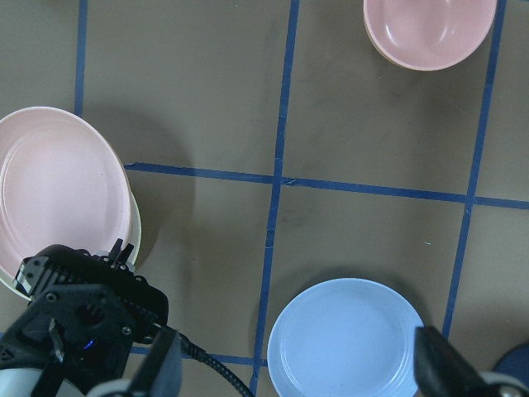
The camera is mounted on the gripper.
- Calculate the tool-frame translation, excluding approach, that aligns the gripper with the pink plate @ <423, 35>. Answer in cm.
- Move 16.6 centimetres right and 21.2 centimetres up.
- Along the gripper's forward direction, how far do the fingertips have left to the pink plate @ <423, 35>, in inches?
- 11.9 inches in the pointing direction.
